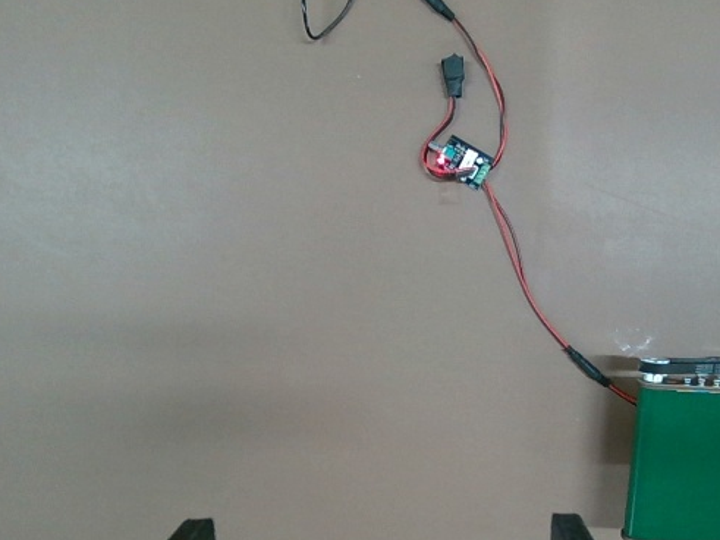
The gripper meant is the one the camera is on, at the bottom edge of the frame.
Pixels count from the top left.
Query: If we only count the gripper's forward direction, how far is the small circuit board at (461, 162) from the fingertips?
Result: 411 millimetres.
